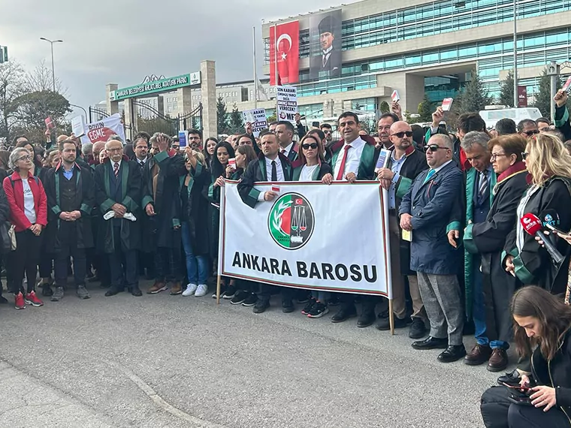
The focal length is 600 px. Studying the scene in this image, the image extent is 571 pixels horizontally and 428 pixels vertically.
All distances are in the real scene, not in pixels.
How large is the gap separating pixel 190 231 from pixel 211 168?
0.90 meters

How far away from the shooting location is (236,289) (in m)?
7.88

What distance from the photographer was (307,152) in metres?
6.79

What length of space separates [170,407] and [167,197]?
4187mm

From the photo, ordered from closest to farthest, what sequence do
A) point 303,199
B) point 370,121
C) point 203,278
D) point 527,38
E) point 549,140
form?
point 549,140, point 303,199, point 203,278, point 370,121, point 527,38

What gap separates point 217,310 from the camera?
23.6 ft

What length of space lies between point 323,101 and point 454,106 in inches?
928

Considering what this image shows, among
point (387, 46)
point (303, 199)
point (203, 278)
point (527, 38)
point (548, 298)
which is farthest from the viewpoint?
point (387, 46)

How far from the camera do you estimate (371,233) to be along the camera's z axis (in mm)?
6101

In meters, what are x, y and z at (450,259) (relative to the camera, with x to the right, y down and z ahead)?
(1.51, 0.42, 5.47)

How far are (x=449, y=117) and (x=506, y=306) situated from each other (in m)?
41.7

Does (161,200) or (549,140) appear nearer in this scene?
(549,140)

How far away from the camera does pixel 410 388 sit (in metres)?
4.64

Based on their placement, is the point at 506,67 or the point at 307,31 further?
the point at 307,31

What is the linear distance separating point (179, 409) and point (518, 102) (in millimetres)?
41084

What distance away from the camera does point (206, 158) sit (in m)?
9.08

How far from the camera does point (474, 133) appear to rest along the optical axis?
5.33 metres

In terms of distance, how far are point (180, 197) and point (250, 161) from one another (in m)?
1.31

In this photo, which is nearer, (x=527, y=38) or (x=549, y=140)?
(x=549, y=140)

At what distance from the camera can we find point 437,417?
409 centimetres

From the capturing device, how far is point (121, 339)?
6119mm

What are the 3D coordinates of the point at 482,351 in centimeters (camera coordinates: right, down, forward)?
(174, 121, 528)

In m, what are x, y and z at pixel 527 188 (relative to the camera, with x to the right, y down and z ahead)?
(1.94, -0.21, 4.80)
